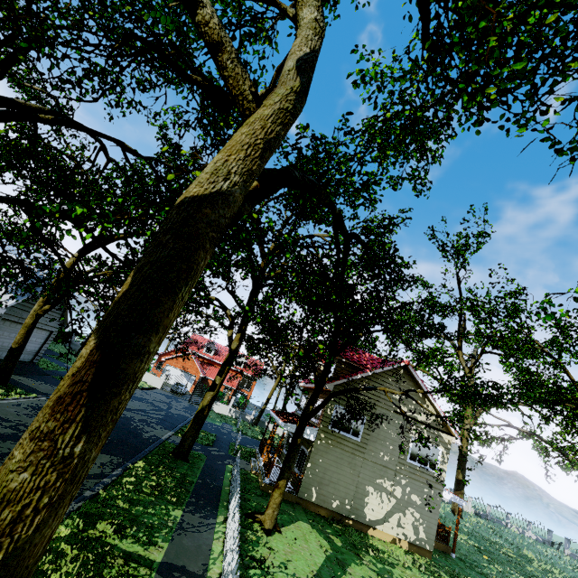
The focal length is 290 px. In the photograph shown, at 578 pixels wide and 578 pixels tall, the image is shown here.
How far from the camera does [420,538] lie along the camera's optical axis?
15789 mm

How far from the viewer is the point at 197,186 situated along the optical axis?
3.20 metres

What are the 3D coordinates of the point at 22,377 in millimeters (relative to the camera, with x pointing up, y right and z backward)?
(-5475, -16593, -17969)

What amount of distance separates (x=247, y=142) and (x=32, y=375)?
24.1 metres

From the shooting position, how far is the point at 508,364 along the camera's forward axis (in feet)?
105

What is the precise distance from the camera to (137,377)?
2.75 metres

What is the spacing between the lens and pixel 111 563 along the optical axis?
6.76 metres

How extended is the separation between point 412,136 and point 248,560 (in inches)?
580

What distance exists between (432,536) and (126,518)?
53.0 feet

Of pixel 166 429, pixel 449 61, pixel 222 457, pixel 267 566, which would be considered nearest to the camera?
pixel 449 61

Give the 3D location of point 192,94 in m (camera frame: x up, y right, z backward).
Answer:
(10.28, -5.08, -15.27)

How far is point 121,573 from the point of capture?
658cm

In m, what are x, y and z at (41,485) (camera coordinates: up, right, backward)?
(-1.53, -1.94, -2.26)

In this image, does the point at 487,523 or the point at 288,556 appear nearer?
the point at 288,556

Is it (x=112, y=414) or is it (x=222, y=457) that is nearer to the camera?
(x=112, y=414)

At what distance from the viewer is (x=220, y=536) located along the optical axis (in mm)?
9664

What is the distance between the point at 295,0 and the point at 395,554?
20955 mm

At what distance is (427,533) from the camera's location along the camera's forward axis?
15.9 meters

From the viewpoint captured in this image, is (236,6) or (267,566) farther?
(236,6)

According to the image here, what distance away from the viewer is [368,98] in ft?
52.0

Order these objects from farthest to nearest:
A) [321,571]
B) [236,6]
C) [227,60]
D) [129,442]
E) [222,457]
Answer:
[222,457]
[129,442]
[236,6]
[321,571]
[227,60]

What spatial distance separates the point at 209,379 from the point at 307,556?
42.6 m

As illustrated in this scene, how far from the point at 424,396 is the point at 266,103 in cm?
1916
